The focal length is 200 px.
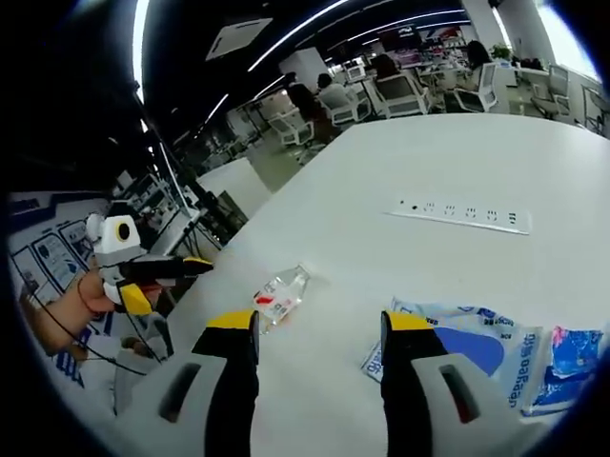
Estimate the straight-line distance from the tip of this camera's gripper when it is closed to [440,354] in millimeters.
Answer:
82

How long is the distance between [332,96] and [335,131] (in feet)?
2.505

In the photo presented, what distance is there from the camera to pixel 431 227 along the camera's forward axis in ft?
1.001

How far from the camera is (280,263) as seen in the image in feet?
1.394

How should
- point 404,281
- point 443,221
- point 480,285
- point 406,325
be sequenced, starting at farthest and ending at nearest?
point 443,221
point 404,281
point 480,285
point 406,325

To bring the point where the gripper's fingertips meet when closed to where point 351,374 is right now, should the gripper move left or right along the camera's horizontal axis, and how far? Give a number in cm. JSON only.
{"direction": "right", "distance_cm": 3.3}

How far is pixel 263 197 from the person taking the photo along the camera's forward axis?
214.9cm

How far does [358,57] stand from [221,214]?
11.492ft

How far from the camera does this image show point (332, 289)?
0.314 meters

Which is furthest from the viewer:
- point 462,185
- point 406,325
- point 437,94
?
point 437,94

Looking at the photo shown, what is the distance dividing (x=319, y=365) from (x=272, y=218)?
1.468 feet

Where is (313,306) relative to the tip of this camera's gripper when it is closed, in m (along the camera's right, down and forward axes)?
(-0.016, 0.082, 0.179)

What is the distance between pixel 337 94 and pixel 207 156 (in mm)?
3851

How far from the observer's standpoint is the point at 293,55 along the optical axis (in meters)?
4.019

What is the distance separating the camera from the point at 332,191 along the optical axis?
54.4 cm

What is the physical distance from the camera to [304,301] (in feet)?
1.056

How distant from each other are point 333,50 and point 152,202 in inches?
202.48

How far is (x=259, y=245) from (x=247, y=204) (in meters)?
1.621

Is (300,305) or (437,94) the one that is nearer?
(300,305)

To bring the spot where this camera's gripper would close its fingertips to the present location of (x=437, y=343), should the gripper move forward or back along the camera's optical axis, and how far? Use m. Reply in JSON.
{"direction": "back", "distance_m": 0.064}

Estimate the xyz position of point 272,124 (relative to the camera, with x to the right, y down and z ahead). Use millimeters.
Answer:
(-718, -1593, 2973)

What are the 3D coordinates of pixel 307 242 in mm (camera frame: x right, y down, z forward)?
(-19, 45, 437)

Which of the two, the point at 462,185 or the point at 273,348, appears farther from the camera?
the point at 462,185

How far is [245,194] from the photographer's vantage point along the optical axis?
1.992m

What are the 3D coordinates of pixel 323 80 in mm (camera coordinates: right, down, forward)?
(111, -2067, 2424)

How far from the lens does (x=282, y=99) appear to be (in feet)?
15.607
